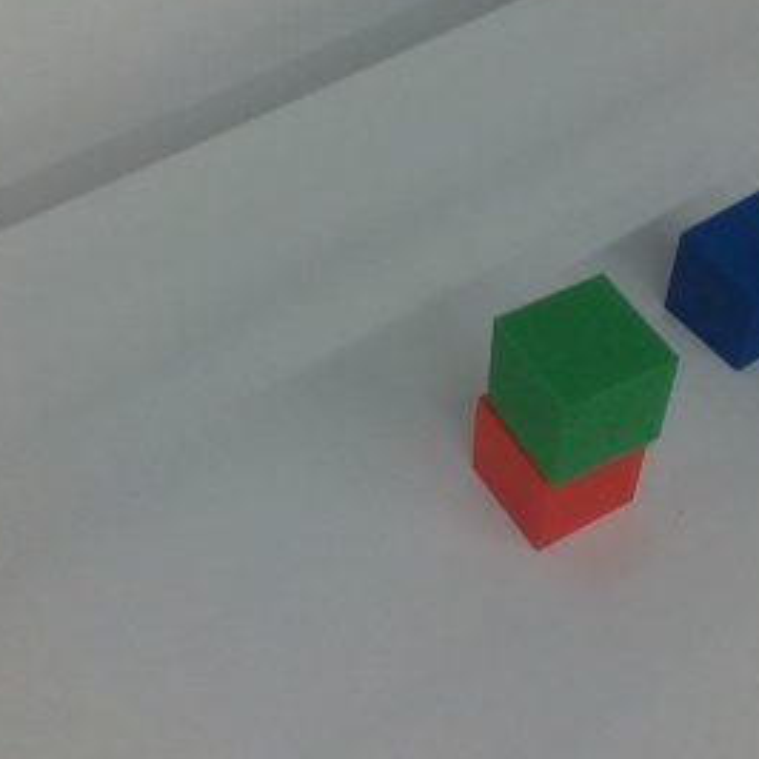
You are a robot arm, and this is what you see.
the blue cube at (754,263) distance from viewpoint - 0.555 m.
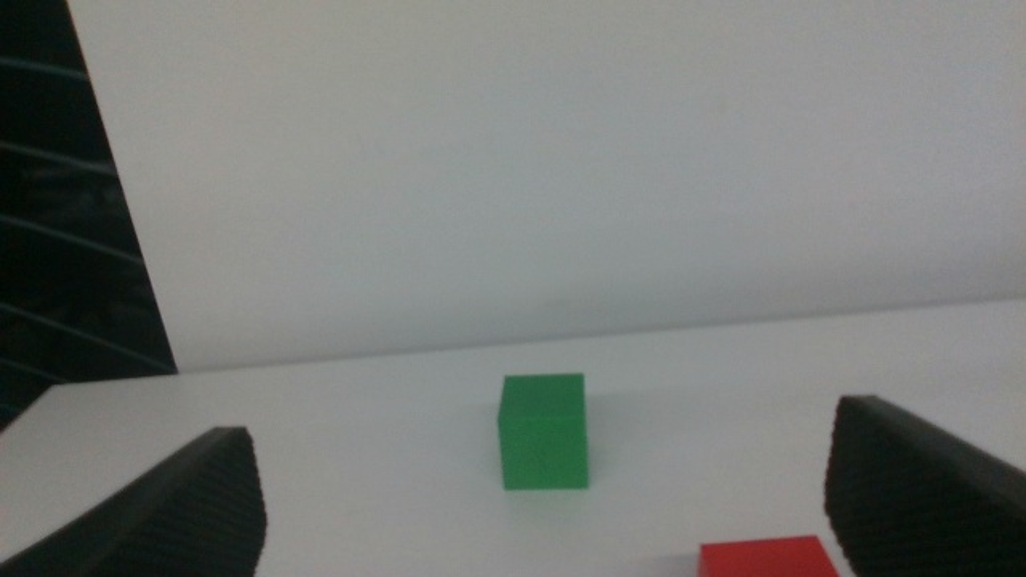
the green cube at (542,430) distance from viewpoint - 0.406 m.
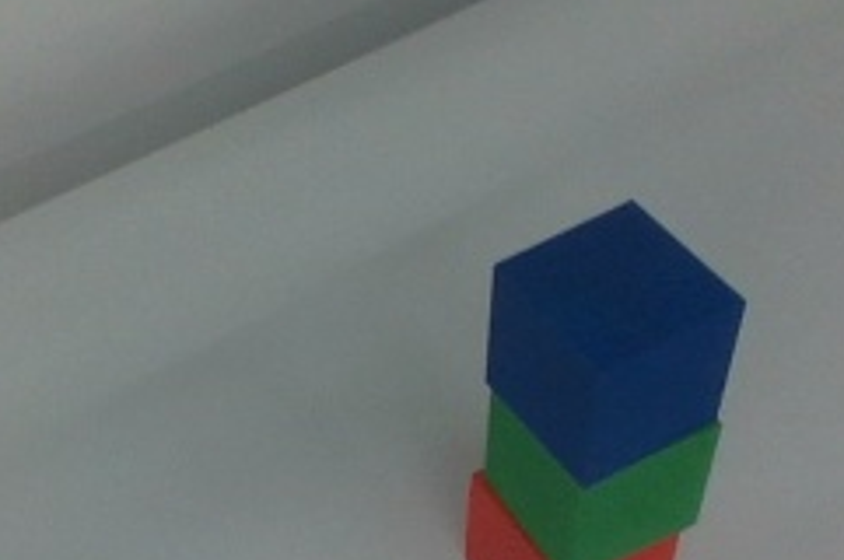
the green cube at (593,523) distance from viewpoint - 0.465 m.
